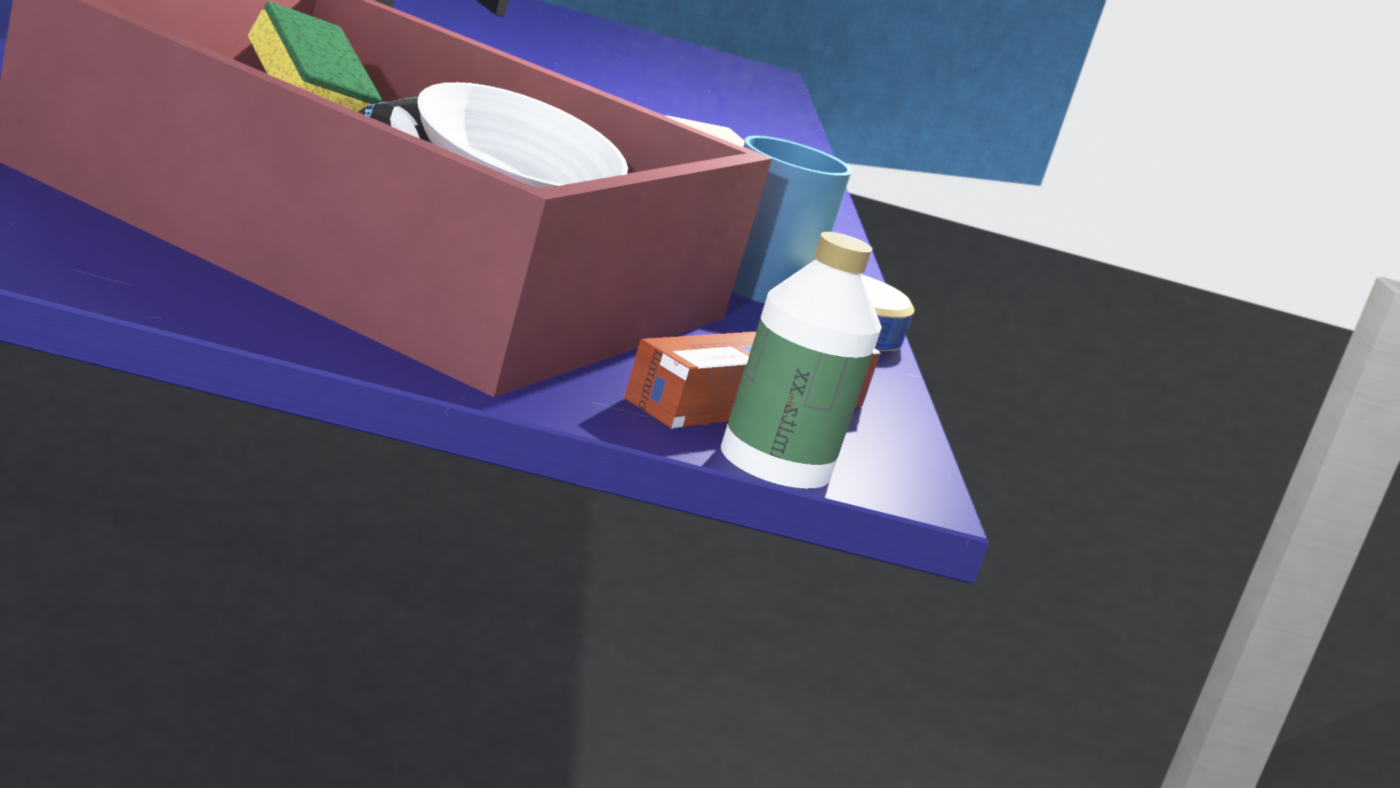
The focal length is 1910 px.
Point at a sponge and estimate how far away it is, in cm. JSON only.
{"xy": [311, 56], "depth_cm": 123.5}
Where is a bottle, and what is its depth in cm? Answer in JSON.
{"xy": [805, 369], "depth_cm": 106.3}
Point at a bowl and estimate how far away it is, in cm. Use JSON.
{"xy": [516, 135], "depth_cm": 127.7}
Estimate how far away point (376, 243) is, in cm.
110.4
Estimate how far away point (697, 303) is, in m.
1.296
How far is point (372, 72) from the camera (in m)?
1.429
